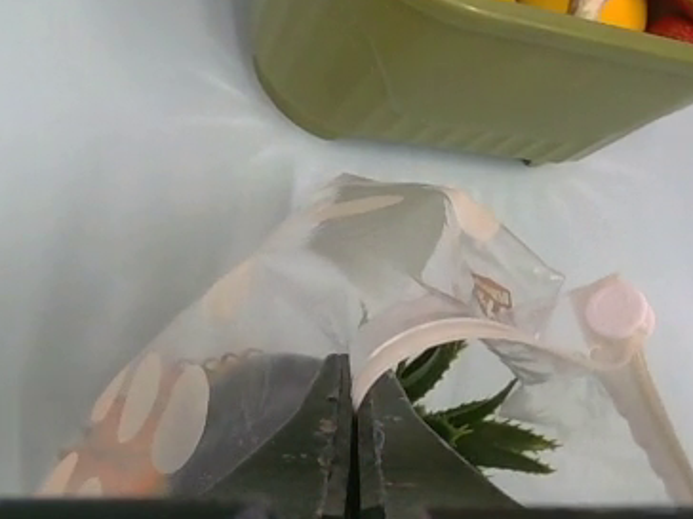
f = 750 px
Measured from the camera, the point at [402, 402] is 12 cm away.
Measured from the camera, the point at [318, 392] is 12 cm away.
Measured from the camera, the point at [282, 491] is 8 cm away.
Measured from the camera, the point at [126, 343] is 36 cm away.
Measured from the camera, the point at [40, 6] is 39 cm away.
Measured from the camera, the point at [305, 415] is 11 cm away.
